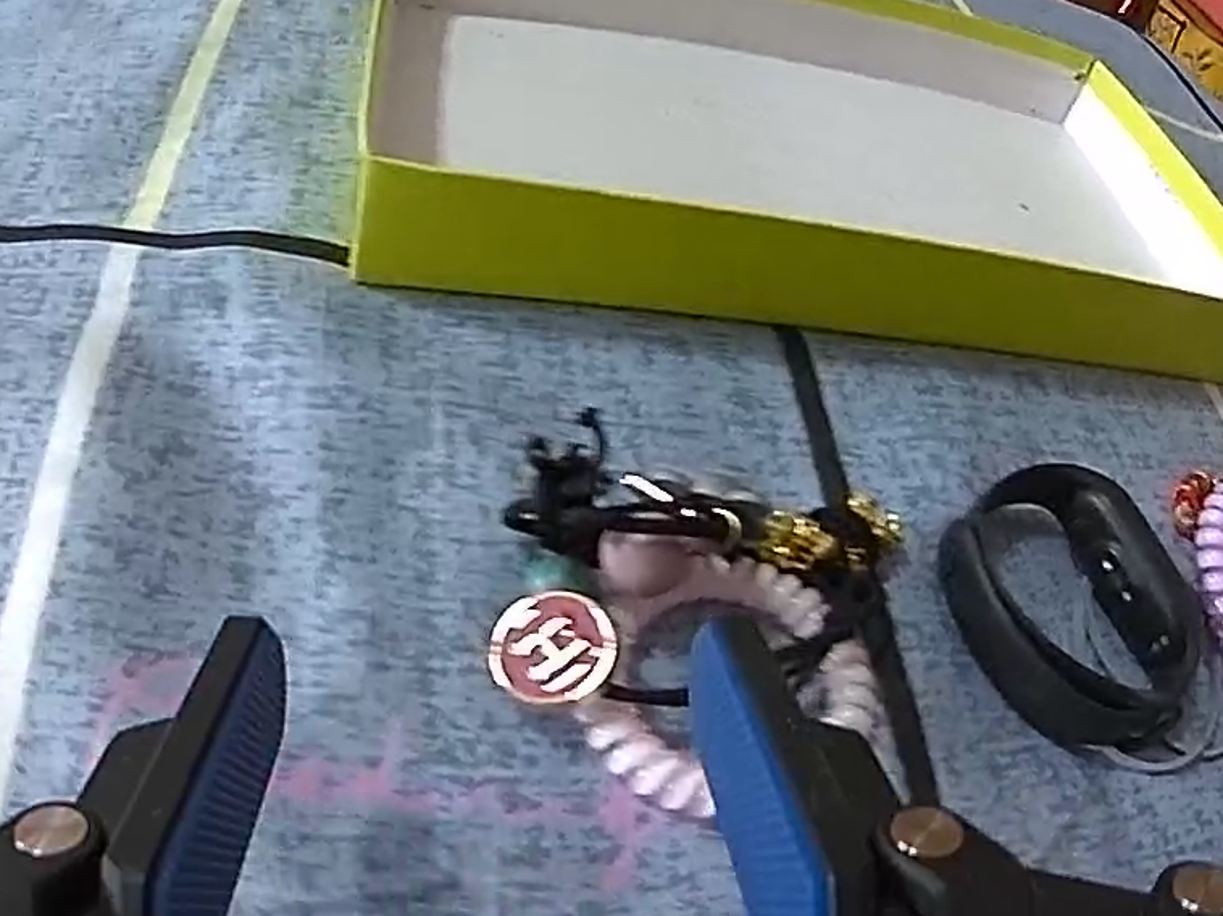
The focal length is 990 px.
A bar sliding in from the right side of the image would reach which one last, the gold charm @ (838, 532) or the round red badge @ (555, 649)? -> The round red badge.
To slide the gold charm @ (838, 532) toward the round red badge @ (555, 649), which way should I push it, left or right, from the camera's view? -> Left.
